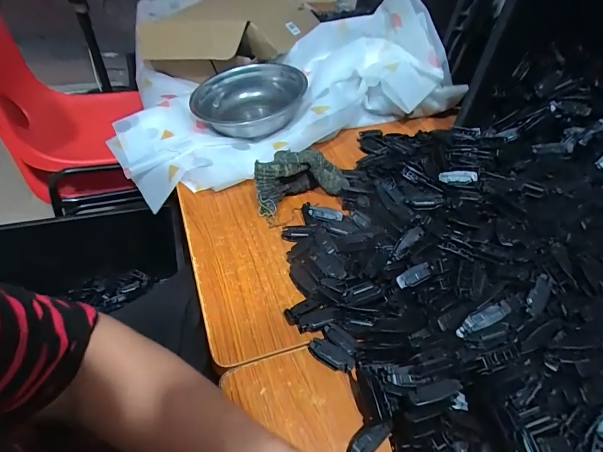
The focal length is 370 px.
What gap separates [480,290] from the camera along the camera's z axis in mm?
372

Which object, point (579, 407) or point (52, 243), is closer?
point (579, 407)

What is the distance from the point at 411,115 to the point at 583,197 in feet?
1.161

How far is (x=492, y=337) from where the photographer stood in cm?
34.1

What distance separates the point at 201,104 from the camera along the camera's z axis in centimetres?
62.7

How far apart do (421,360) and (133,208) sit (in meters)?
0.777

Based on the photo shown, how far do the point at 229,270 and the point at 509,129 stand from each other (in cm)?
48.0

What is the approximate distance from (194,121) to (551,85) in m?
0.568

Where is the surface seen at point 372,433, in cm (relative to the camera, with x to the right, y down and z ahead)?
(6.4, 18.8, 33.1)

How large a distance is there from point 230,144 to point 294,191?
0.151 metres

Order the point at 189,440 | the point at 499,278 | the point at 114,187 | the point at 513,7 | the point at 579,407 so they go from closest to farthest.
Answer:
1. the point at 189,440
2. the point at 579,407
3. the point at 499,278
4. the point at 513,7
5. the point at 114,187

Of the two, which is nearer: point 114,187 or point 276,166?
point 276,166

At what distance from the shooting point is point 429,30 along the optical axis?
2.144ft

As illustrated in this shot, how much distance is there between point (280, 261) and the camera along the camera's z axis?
467mm

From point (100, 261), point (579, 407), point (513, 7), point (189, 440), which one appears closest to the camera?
point (189, 440)

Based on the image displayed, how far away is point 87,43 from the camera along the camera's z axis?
144.4 cm

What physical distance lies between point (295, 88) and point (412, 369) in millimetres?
485

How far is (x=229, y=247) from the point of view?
1.562ft

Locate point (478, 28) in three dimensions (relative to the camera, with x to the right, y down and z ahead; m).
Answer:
(0.314, -0.351, 0.649)

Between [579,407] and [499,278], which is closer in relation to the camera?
[579,407]

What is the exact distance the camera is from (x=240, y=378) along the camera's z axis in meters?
0.367

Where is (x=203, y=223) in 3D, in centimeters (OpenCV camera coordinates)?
(-13.6, -0.4, 50.9)

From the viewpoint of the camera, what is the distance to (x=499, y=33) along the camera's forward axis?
1.743ft
